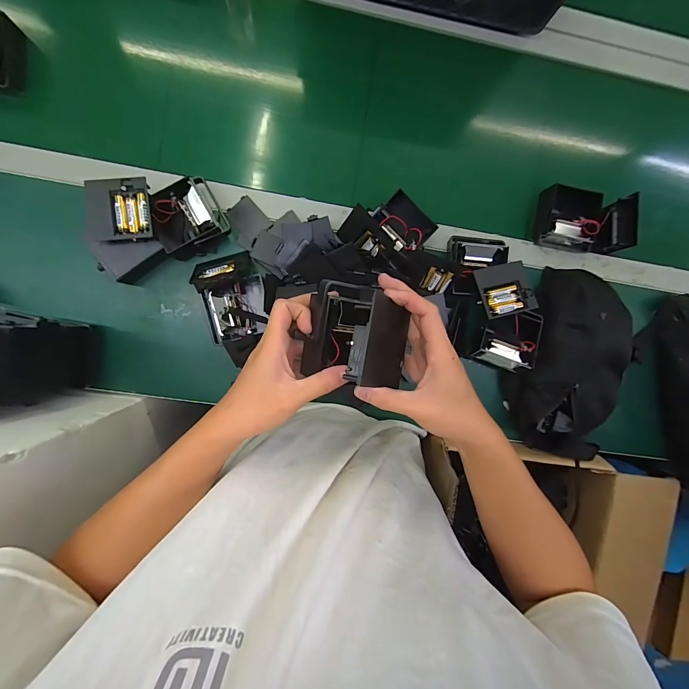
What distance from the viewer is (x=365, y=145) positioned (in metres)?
0.86

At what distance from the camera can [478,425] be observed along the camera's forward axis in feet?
0.96

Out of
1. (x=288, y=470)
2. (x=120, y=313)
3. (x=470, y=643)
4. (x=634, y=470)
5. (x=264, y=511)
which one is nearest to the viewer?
(x=470, y=643)

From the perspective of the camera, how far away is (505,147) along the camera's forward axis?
632mm

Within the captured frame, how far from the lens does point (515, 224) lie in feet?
2.01

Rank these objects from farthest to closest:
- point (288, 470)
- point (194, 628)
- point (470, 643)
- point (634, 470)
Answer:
point (634, 470) > point (288, 470) > point (470, 643) > point (194, 628)

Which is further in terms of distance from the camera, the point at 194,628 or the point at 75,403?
the point at 75,403

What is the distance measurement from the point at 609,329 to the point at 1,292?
894 millimetres

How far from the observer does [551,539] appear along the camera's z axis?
0.32 metres

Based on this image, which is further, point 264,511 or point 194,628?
point 264,511

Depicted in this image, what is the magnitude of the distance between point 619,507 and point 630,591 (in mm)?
155

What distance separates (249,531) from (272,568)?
0.150 feet

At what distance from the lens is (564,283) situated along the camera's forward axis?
55.0 cm

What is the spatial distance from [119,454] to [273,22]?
1.00 metres

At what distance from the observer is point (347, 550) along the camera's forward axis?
0.827ft

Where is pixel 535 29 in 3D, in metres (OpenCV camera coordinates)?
(0.298, -0.492, 0.533)

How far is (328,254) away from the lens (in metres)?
0.49

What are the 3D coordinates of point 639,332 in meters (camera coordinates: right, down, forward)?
(0.528, -0.022, 0.613)

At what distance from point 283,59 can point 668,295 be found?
100.6 cm

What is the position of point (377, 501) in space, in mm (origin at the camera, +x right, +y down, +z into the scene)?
(30, 143, 311)

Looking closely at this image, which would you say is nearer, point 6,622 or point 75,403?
point 6,622

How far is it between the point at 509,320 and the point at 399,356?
0.29 metres

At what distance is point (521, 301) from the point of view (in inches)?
20.30
